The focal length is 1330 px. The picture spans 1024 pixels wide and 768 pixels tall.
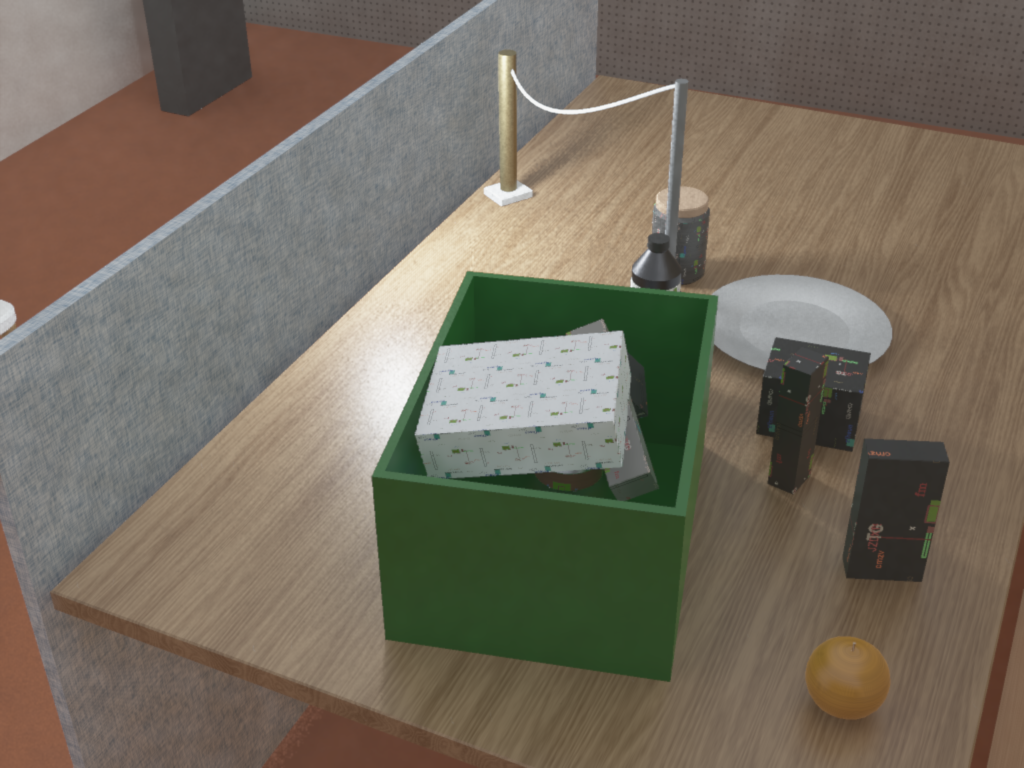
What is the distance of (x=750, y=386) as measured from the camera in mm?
1771

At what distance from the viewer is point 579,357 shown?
1385mm

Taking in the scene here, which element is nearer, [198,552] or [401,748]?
[198,552]

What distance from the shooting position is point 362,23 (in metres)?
4.602

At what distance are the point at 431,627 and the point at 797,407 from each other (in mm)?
491

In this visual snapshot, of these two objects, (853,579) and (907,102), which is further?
(907,102)

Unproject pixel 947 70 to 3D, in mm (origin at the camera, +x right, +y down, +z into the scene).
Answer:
(1285, -925, 3914)

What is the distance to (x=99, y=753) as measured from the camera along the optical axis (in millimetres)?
1641

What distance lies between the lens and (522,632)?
4.418 ft

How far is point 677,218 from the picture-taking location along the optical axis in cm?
185.1

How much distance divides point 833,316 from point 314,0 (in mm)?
3204

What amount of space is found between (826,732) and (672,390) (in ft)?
1.564

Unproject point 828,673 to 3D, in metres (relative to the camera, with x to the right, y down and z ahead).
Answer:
(0.303, 0.277, 1.270)

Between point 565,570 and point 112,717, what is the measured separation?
69.7 cm

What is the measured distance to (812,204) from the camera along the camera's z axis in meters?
2.203

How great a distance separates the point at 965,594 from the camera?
1445 mm

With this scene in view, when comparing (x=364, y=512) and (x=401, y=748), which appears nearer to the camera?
(x=364, y=512)

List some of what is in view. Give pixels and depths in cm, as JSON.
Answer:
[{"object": "box", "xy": [894, 509], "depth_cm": 140.5}]
